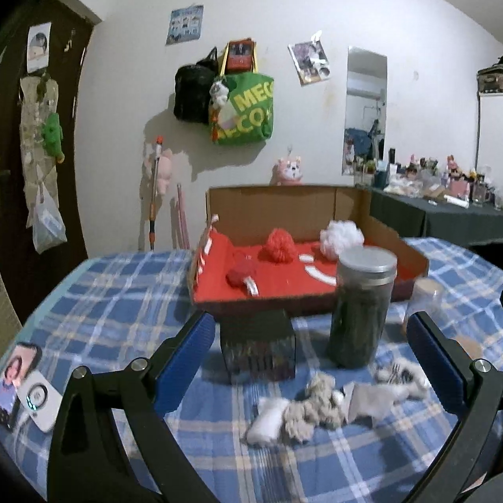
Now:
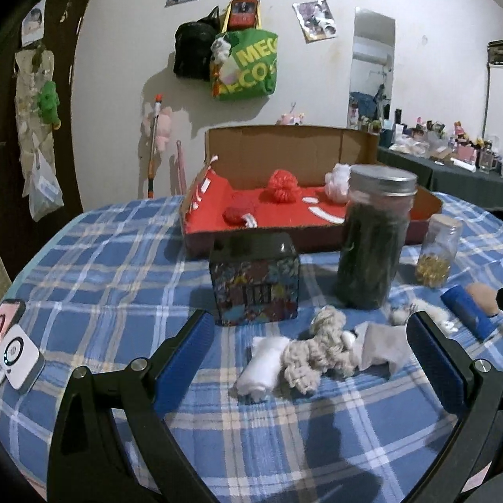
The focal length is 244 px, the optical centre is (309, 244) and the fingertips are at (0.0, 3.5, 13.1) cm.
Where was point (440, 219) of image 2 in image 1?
[423, 286]
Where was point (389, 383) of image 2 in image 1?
[372, 432]
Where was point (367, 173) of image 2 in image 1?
[353, 264]
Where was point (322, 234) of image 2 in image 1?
[316, 301]
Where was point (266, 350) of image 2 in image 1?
[269, 409]
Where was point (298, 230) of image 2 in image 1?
[295, 301]
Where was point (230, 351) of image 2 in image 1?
[239, 407]
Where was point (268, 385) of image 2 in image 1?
[272, 436]
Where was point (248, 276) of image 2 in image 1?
[253, 350]
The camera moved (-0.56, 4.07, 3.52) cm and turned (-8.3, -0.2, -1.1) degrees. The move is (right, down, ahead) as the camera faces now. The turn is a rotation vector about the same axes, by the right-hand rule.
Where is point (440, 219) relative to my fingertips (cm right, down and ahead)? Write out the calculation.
In image 1: (423, 286)
Lens distortion: too large to triangulate
Estimated depth ~ 23.7 cm
Right of the camera ~ 14.3 cm
Down from the camera ~ -2.7 cm
Offset = (right, down, depth) - fingertips = (14.3, -2.7, 23.7) - (0.0, 3.5, 13.1) = (14.3, -6.2, 10.6) cm
Between the fingers? no
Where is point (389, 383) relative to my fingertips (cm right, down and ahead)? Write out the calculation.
In image 1: (372, 432)
Lens distortion: too large to triangulate
Estimated depth ~ 15.4 cm
Right of the camera ~ 6.0 cm
Down from the camera ~ 10.4 cm
Offset = (right, down, depth) - fingertips = (6.0, 10.4, 15.4) - (0.0, 3.5, 13.1) = (6.0, 6.9, 2.3) cm
Between the fingers? no
